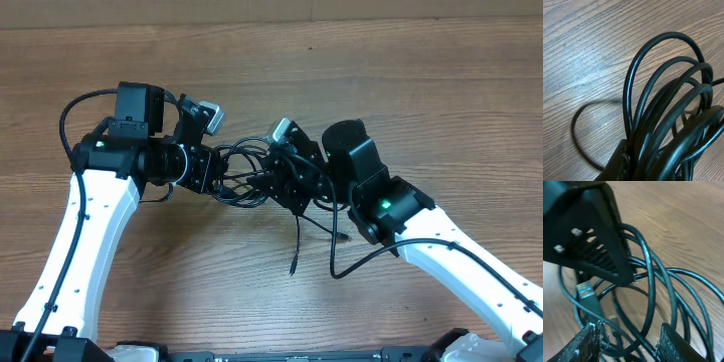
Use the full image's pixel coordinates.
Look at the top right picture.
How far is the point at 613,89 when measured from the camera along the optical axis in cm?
28.1

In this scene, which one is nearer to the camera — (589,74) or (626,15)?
(589,74)

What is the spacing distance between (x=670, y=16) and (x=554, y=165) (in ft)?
1.122

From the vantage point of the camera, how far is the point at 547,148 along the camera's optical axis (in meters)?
0.237

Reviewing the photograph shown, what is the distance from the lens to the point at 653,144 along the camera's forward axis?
7.9 cm

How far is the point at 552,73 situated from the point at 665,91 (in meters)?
0.207

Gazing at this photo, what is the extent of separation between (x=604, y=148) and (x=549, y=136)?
8.5cm

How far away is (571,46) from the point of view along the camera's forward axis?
263mm

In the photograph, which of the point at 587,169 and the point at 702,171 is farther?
the point at 702,171

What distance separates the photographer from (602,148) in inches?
10.43

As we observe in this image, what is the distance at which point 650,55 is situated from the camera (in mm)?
313

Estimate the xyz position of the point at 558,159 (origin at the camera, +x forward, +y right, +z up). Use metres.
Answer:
(0.241, -0.110, -0.101)

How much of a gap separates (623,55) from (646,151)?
23.7cm

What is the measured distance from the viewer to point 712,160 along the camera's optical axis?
344 mm

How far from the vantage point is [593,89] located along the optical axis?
0.882ft

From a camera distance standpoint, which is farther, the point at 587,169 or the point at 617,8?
the point at 617,8

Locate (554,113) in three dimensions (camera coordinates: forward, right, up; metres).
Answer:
(0.245, -0.117, -0.034)
